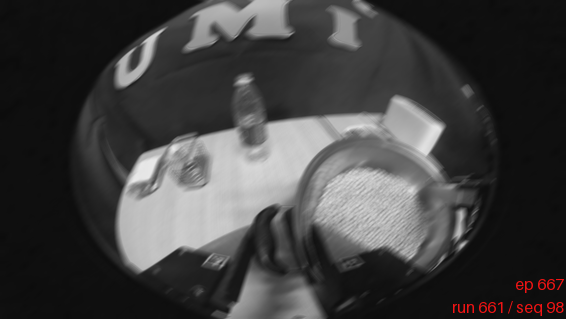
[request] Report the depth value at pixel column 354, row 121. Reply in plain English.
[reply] I'd estimate 0.45 m.
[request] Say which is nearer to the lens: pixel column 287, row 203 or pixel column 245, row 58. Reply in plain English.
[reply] Pixel column 287, row 203 is closest.
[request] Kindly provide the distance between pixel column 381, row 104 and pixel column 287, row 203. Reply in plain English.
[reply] My estimate is 0.70 m.
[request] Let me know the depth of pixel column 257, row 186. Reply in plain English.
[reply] It's about 0.25 m away.
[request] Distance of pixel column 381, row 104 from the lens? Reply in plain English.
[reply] That's 0.52 m.
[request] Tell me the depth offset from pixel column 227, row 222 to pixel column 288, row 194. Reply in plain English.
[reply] Pixel column 288, row 194 is farther by 0.04 m.
